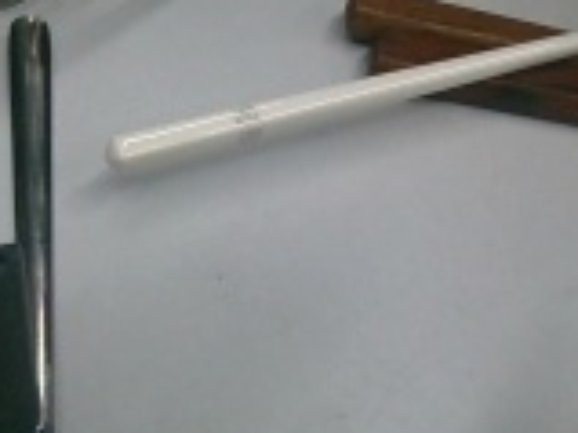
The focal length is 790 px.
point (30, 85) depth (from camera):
20 cm
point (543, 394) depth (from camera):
15 cm
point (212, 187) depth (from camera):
19 cm
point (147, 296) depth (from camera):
16 cm
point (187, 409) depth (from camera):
15 cm
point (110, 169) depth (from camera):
18 cm
